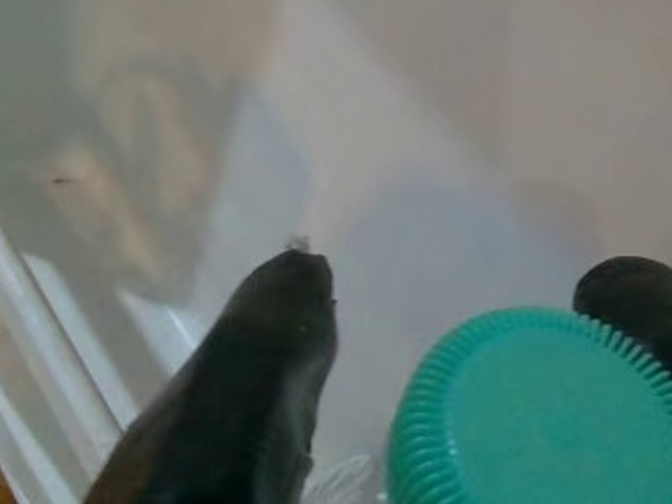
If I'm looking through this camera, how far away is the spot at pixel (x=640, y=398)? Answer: 64 mm.
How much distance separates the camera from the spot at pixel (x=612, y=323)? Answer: 79 mm.
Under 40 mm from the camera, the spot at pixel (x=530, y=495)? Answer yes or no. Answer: No.
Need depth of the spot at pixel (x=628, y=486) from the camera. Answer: 61 mm.
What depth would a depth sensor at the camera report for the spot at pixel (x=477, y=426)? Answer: 65 mm.
